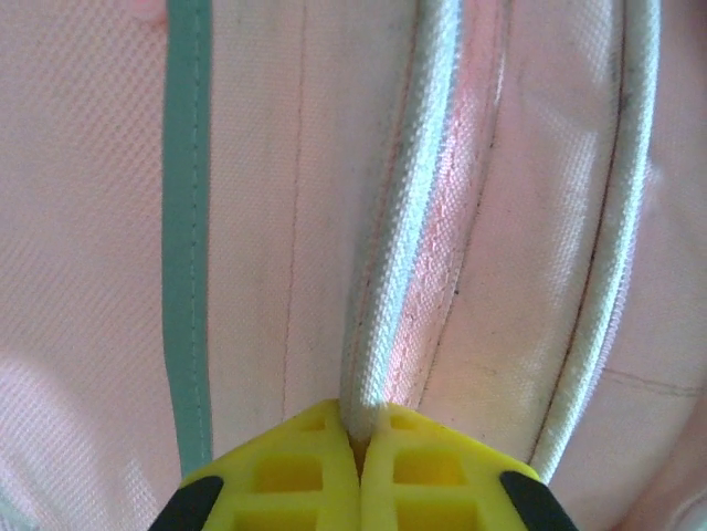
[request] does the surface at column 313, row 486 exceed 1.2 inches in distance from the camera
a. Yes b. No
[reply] a
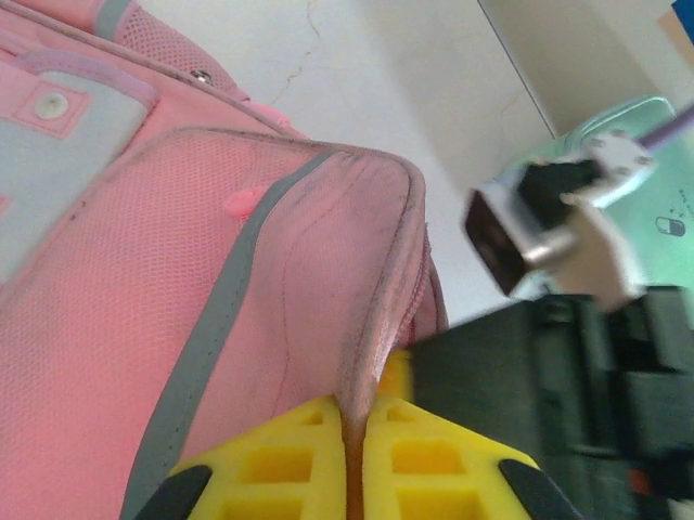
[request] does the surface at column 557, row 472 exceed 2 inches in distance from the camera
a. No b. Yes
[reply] b
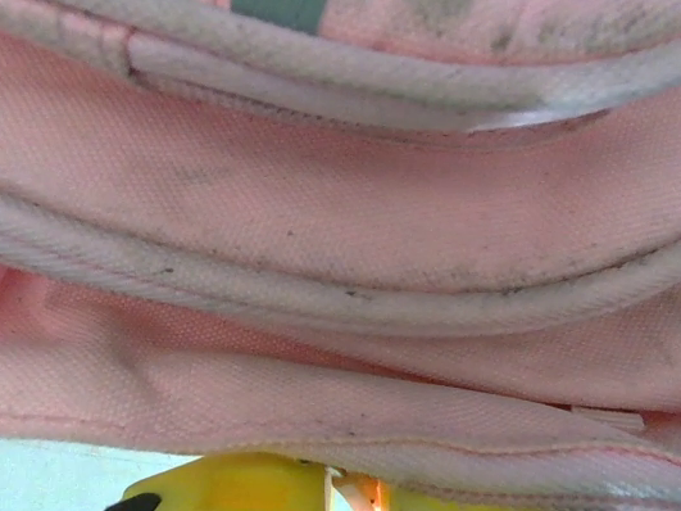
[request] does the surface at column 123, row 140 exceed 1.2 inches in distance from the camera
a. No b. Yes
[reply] b
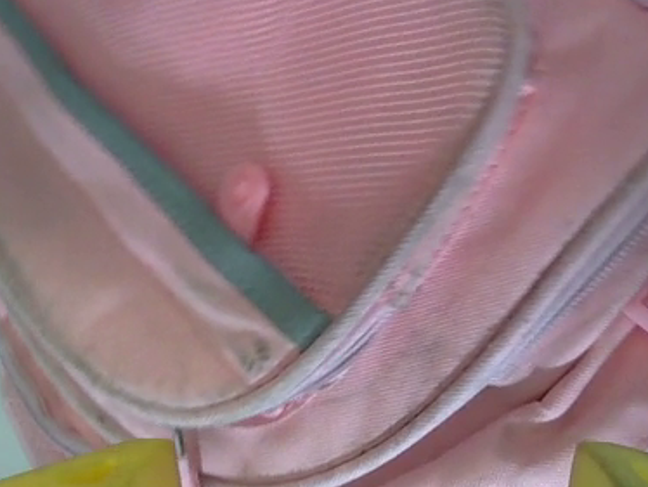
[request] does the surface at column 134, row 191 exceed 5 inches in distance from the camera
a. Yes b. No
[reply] a
